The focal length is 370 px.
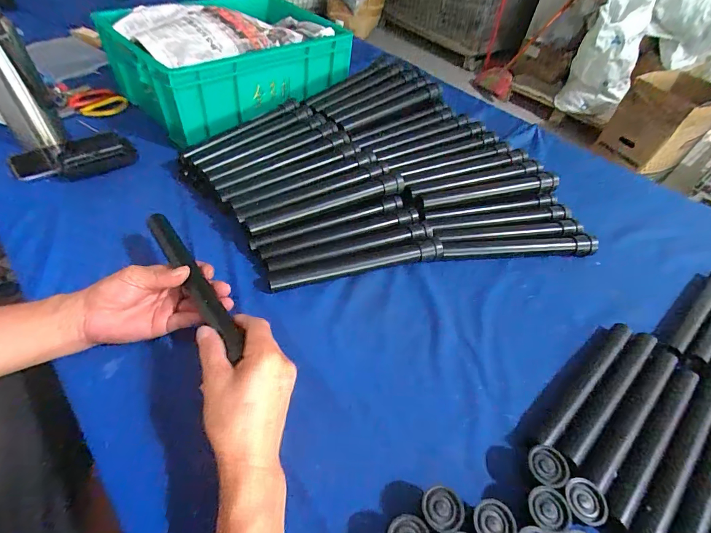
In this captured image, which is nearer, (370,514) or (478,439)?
(370,514)

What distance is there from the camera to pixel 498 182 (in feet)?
1.998

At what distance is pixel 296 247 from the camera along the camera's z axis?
513 millimetres

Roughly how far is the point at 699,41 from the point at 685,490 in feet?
8.509

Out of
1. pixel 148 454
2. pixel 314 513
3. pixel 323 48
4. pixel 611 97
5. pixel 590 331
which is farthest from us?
pixel 611 97

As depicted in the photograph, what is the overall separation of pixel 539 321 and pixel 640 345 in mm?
113

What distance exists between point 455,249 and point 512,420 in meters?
0.243

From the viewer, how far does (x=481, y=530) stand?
0.303 meters

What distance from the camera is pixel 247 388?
306mm

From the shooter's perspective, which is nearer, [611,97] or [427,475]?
[427,475]

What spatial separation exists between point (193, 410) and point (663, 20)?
2.899 m

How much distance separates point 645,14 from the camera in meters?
1.871

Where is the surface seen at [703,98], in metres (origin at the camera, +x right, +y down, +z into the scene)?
(1.484, -0.716, 1.565)

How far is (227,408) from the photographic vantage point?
0.297 meters

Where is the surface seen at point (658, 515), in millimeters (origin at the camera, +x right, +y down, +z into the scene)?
(271, 223, 328)

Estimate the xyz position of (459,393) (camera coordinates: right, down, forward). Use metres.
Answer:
(0.119, 0.144, 0.418)

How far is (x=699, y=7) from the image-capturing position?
190.9 cm

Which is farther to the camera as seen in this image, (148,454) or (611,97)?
(611,97)

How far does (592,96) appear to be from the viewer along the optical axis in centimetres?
212.0

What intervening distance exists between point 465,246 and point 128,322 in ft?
1.470

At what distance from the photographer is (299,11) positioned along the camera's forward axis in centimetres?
80.3

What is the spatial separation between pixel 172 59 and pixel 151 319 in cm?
42.1

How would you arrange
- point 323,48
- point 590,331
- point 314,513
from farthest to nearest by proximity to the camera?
1. point 323,48
2. point 590,331
3. point 314,513
